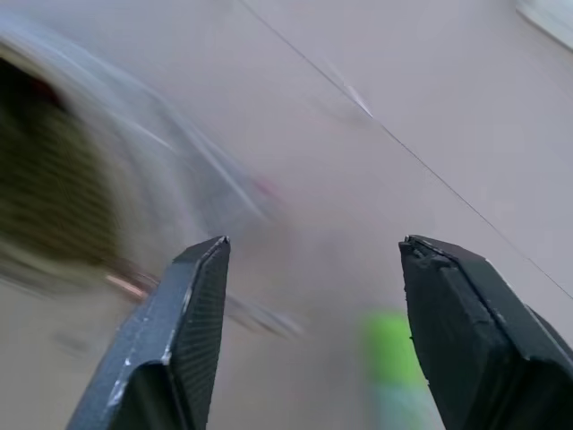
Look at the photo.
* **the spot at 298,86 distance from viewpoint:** 26.6 cm
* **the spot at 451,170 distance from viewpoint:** 25.6 cm
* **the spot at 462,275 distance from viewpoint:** 7.1 cm
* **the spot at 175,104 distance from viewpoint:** 23.3 cm
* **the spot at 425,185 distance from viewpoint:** 24.5 cm
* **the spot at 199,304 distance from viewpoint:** 6.9 cm
